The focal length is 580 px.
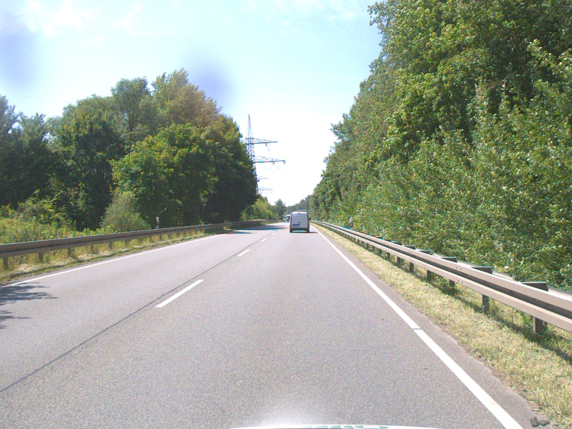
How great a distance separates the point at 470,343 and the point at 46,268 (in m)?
12.7

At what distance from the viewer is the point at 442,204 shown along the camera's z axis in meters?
18.1

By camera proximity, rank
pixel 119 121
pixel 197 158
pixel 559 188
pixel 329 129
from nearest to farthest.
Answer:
1. pixel 559 188
2. pixel 197 158
3. pixel 119 121
4. pixel 329 129

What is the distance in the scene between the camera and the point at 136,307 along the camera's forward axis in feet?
31.1

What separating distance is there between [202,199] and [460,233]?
151 feet

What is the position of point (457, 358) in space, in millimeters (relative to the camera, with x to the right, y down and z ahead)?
(1817, 1456, 6039)

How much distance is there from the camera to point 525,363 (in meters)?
5.58

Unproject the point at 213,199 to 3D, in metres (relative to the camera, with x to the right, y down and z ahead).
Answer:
(-8.45, -1.63, 67.69)

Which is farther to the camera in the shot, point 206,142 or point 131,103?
point 131,103

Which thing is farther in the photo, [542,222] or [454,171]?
[454,171]

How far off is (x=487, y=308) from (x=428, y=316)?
0.90m

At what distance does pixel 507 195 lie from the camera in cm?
1132

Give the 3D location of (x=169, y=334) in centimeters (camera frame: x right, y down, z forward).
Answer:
(-149, 148, 754)

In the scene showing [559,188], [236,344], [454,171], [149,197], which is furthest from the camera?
[149,197]

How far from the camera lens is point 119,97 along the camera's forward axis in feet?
218

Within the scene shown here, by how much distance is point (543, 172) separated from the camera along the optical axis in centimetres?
965

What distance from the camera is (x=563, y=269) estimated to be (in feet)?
31.3

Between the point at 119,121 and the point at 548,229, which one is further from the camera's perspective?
the point at 119,121

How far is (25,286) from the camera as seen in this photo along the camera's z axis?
12.4m

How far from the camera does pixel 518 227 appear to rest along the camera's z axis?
502 inches

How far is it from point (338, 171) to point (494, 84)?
50894 mm

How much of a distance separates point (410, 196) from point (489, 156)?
499 inches

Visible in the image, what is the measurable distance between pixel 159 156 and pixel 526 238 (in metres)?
36.9
